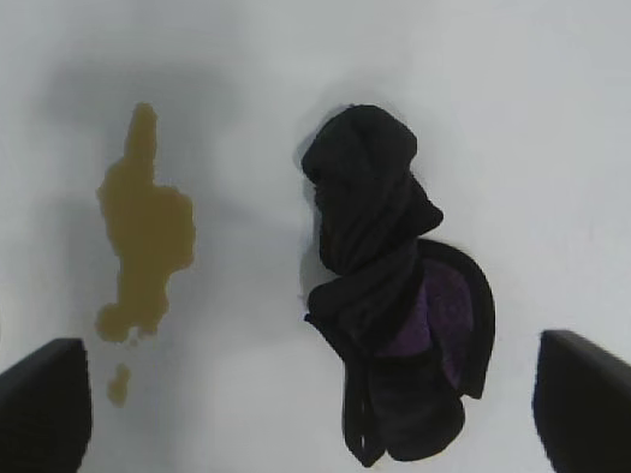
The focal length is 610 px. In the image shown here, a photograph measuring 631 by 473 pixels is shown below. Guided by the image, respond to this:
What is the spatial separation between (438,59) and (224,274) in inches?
5.30

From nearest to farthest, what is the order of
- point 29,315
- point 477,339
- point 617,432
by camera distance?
point 617,432
point 477,339
point 29,315

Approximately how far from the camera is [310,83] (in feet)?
0.915

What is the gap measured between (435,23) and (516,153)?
0.220ft

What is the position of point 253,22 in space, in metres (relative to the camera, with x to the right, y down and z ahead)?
(-0.029, -0.100, 0.286)

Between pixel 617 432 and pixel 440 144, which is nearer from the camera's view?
pixel 617 432

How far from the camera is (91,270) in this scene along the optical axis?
11.56 inches

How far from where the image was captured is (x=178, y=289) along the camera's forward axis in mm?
284

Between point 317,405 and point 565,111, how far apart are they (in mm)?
161

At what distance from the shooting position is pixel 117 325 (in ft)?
0.948

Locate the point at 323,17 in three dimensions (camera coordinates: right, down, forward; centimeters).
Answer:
(0.4, -10.0, 28.0)

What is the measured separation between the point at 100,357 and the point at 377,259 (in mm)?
144

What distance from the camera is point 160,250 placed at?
0.943 feet

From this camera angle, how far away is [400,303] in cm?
23.2

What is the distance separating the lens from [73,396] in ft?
0.370

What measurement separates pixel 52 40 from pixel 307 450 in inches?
9.17

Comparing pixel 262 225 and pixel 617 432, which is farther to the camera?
pixel 262 225

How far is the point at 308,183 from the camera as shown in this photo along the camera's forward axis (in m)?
0.276

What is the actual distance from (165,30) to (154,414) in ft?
0.594

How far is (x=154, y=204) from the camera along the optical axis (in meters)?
0.290

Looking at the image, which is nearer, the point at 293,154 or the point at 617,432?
the point at 617,432

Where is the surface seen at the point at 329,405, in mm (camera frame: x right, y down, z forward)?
(6, 72, 267)

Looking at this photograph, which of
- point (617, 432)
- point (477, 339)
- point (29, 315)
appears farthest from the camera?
point (29, 315)
